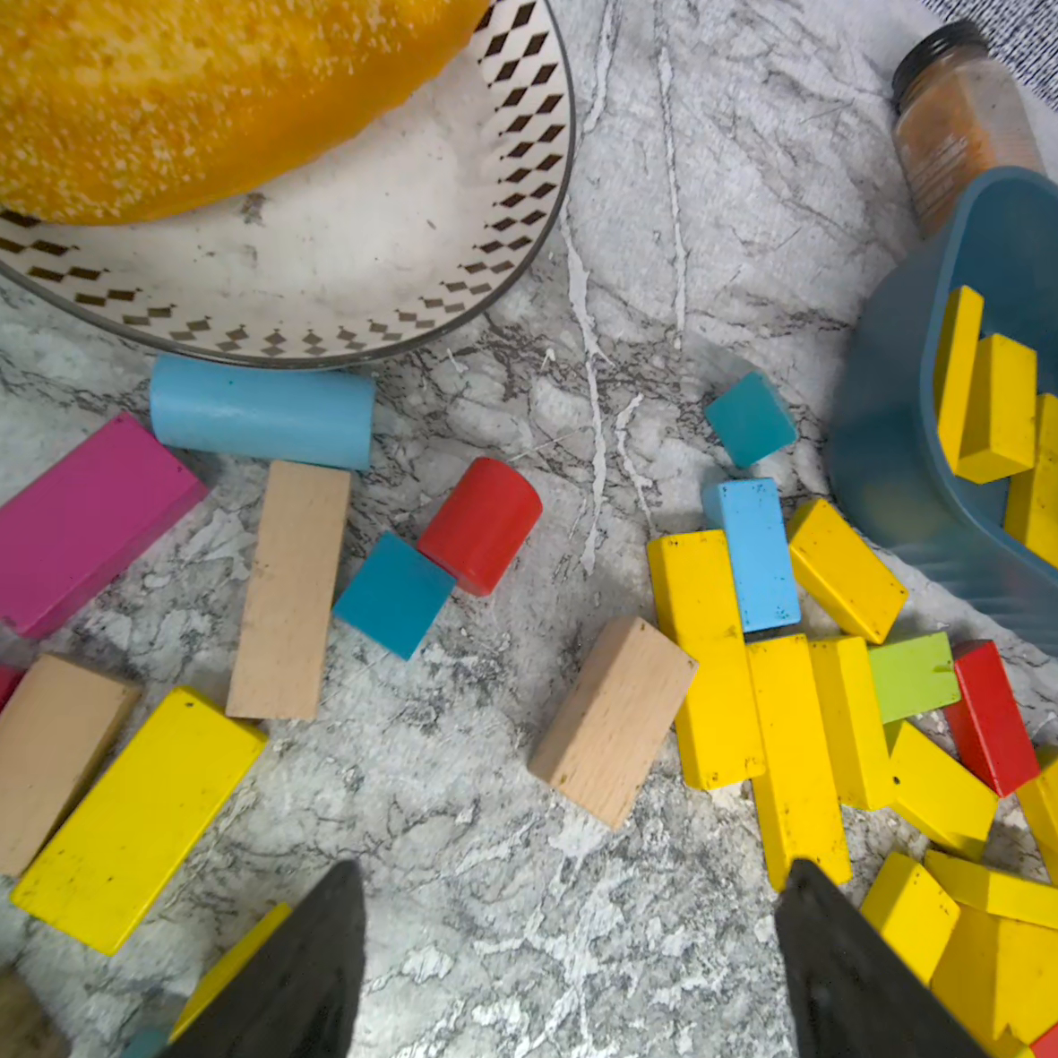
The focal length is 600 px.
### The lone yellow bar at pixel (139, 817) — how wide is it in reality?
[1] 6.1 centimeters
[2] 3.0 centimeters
[2]

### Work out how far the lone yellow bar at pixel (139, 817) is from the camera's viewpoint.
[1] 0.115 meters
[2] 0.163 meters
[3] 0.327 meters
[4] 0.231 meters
[2]

